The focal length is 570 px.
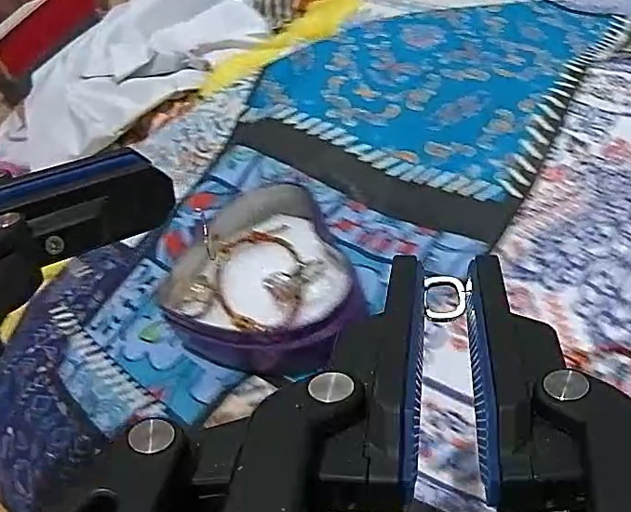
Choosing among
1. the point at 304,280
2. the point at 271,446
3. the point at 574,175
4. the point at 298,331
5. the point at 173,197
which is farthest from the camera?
the point at 574,175

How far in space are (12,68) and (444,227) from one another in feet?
3.689

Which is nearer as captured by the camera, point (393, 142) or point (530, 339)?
point (530, 339)

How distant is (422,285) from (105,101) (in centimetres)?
76.7

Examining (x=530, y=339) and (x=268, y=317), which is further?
(x=268, y=317)

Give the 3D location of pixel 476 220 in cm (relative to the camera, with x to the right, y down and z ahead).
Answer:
(8.6, -1.8, 30.0)

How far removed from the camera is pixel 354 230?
1.069ft

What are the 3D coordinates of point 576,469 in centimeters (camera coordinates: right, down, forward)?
(3.3, 3.1, 6.9)

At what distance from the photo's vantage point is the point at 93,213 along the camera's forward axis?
14.3cm

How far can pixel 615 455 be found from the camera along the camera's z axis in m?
0.064

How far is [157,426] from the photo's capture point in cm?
7.9

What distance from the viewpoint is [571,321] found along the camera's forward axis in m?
0.205

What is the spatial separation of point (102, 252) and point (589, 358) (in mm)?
356

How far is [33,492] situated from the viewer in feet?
0.862

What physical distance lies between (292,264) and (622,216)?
0.157m

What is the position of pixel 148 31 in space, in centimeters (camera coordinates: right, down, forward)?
(-29.3, -35.8, 88.6)

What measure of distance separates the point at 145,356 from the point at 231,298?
0.219 ft

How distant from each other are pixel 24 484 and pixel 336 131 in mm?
290

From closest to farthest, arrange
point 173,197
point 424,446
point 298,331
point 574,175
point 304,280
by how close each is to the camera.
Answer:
point 173,197
point 424,446
point 298,331
point 304,280
point 574,175

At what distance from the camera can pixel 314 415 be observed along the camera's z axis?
0.080 meters

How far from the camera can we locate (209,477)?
0.244 ft

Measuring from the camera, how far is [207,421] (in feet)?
0.847

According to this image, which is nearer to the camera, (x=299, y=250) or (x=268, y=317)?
(x=268, y=317)
